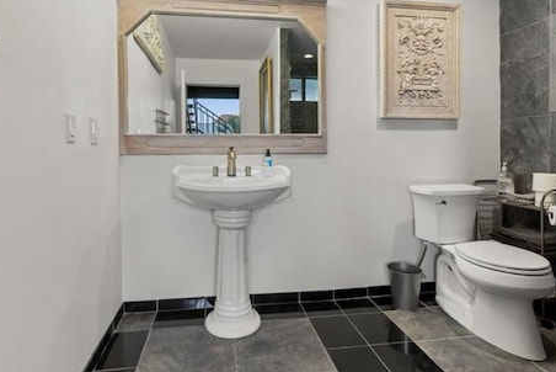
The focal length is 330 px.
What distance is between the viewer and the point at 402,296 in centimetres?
220

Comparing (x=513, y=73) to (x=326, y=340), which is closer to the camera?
(x=326, y=340)

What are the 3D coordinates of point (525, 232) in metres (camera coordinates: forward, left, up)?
(2.12, -1.48, -0.27)

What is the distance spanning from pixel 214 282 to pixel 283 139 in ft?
3.35

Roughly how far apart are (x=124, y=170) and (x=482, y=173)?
95.9 inches

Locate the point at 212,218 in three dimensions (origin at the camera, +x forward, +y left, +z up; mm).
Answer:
(2089, 423, -200)

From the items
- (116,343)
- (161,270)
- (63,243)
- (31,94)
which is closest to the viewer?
(31,94)

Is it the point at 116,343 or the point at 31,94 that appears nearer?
the point at 31,94

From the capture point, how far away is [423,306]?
2270mm

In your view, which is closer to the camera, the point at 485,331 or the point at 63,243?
the point at 63,243

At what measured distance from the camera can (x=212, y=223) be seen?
2.11 m

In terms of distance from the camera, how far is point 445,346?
181 centimetres

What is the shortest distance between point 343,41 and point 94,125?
1.61 m

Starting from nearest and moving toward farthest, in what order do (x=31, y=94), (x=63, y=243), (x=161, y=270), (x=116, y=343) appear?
1. (x=31, y=94)
2. (x=63, y=243)
3. (x=116, y=343)
4. (x=161, y=270)

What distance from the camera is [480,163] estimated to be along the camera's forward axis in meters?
2.44

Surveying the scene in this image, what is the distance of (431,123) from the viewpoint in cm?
234

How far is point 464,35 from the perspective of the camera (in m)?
2.34

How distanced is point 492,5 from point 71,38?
2.70 m

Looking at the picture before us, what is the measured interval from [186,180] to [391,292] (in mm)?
1528

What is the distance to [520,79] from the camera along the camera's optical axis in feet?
7.42

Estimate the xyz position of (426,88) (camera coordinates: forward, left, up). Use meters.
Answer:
(2.28, -1.00, 0.67)

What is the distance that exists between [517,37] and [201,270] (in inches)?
103

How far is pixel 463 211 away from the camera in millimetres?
2128
